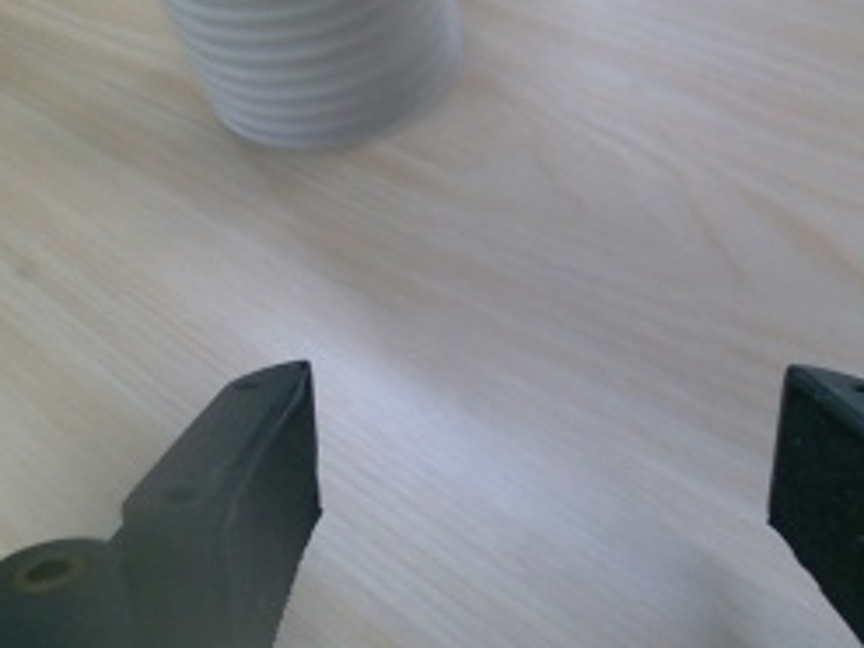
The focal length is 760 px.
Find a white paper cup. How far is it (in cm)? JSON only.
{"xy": [316, 26], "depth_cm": 16.7}
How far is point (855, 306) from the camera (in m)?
0.154
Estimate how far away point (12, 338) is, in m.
0.177
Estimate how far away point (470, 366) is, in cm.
15.8
